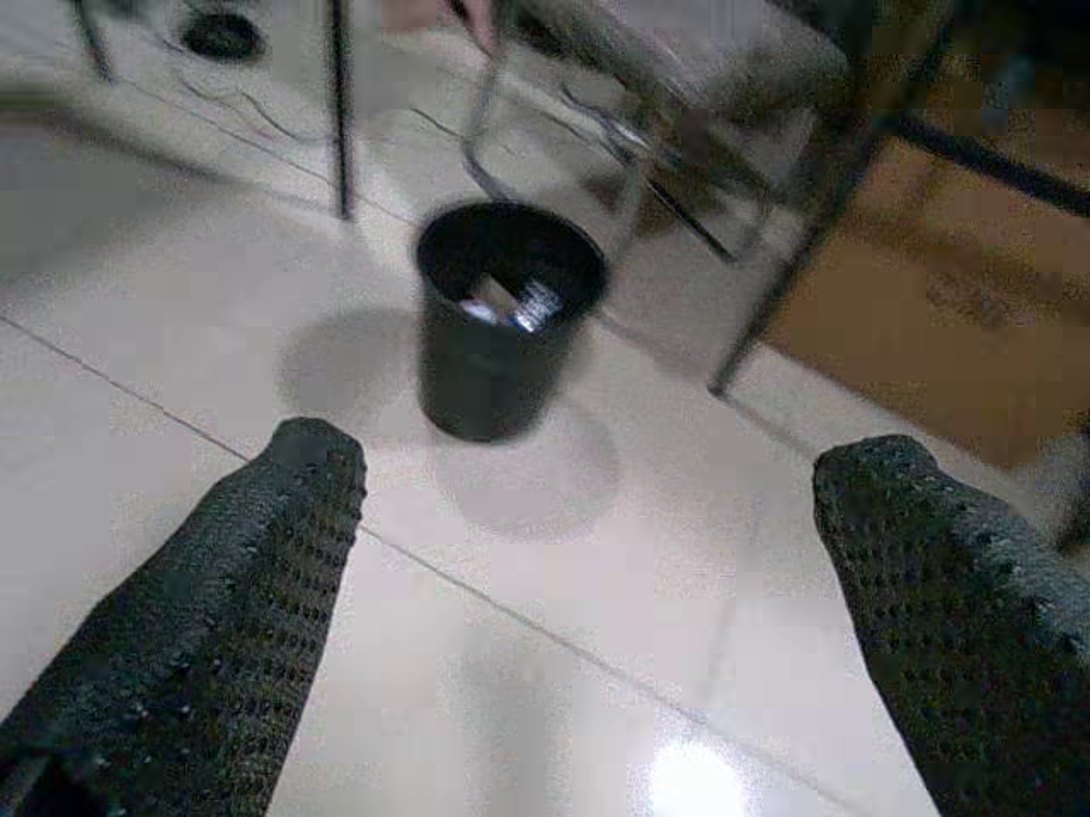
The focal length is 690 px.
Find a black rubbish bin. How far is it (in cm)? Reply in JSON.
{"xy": [489, 375], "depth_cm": 82.6}
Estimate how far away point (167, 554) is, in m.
0.063
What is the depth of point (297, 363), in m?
0.961
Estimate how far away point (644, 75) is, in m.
0.885
